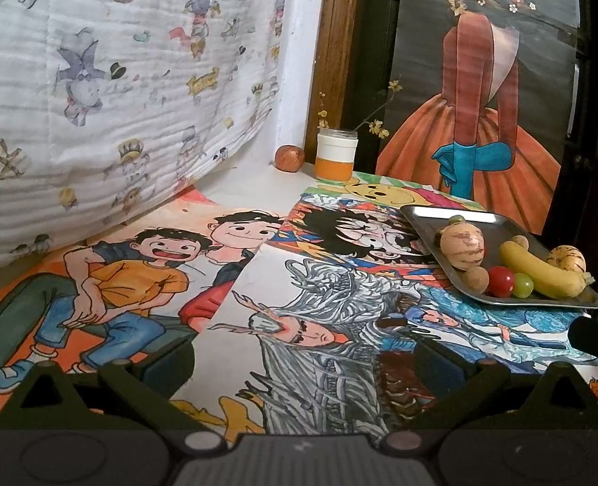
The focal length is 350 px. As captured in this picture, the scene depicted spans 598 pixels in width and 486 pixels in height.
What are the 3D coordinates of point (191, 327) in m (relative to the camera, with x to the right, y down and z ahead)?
(-0.067, 0.052, 0.203)

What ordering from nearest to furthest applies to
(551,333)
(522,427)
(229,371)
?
(522,427)
(229,371)
(551,333)

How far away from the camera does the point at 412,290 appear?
28.6cm

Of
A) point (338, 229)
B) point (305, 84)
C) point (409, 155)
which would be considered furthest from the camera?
point (409, 155)

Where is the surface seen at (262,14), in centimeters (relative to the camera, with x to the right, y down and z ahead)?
(-6.2, -38.1, 47.8)

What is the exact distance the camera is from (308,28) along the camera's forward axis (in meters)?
0.689

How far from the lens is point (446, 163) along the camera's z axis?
928mm

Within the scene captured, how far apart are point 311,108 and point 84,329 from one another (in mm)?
700

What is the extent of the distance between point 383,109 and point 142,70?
0.801m

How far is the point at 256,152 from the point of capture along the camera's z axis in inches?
26.83

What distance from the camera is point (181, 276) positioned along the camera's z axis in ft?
0.854

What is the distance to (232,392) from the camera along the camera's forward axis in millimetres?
151

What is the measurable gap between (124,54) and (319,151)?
0.496 meters

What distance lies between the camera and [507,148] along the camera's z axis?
0.868 m

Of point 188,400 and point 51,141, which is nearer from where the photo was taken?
point 188,400

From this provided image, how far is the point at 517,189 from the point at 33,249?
1132 millimetres

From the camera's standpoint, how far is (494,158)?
0.888 meters

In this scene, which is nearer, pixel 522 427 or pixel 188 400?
pixel 522 427

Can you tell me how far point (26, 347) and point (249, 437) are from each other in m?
0.173

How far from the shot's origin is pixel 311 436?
0.059 m

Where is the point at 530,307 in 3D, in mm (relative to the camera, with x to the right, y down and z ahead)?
(226, 60, 275)

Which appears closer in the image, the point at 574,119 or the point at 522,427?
the point at 522,427

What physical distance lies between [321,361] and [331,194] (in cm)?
43.3
